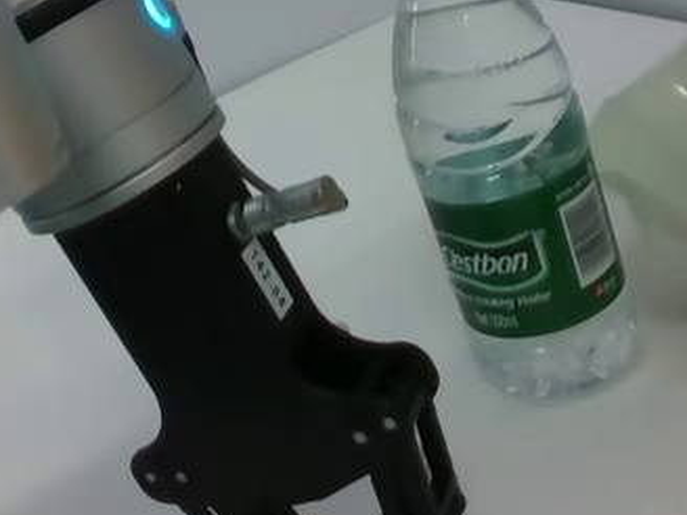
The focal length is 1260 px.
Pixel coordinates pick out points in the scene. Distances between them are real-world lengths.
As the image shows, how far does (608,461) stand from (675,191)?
0.427 ft

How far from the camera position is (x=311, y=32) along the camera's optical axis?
892 mm

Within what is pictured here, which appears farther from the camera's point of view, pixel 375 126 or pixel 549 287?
pixel 375 126

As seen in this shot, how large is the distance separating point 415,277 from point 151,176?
0.281 m

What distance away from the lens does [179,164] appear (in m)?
0.289

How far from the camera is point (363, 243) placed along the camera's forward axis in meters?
0.601

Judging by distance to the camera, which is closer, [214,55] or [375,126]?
[375,126]

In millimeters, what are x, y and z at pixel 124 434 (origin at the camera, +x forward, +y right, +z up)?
(520, -89, -72)

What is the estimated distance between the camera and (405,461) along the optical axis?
317 mm

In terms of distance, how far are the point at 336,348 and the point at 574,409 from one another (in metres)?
0.147

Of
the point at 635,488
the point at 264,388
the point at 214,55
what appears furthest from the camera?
the point at 214,55

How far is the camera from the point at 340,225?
0.627m

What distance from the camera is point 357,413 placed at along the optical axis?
309mm

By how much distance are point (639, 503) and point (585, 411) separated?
2.03 inches

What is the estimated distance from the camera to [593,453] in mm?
416

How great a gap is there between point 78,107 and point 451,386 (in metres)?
0.234

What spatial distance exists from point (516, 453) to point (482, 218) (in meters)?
0.081

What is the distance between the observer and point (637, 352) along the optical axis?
0.455 metres

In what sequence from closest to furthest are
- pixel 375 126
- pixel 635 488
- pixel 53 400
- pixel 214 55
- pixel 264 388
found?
pixel 264 388, pixel 635 488, pixel 53 400, pixel 375 126, pixel 214 55

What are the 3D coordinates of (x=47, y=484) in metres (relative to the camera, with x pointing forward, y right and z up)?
(0.505, -0.116, -0.089)

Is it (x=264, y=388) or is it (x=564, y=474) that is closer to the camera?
(x=264, y=388)

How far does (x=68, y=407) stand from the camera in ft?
1.820

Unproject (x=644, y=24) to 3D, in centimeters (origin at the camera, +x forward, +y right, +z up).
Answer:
(74.1, 17.6, 13.7)
